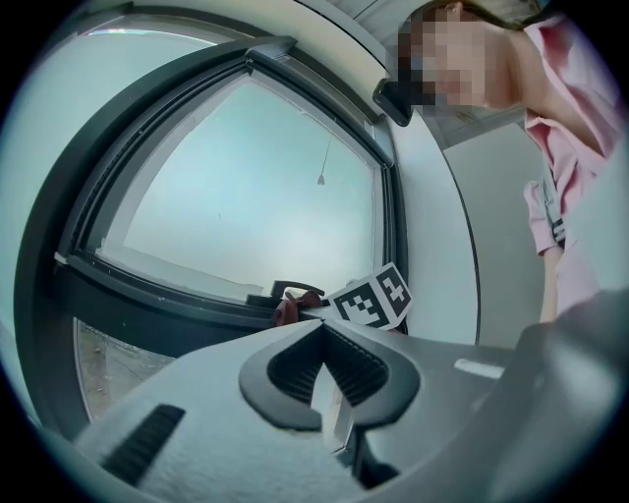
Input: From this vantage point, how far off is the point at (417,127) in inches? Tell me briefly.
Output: 26.1 in, roughly.
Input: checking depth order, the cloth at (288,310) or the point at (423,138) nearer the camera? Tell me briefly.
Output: Going with the cloth at (288,310).
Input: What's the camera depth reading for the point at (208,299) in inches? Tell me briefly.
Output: Around 8.3 in.
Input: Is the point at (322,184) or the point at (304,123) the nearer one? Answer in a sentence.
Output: It's the point at (322,184).
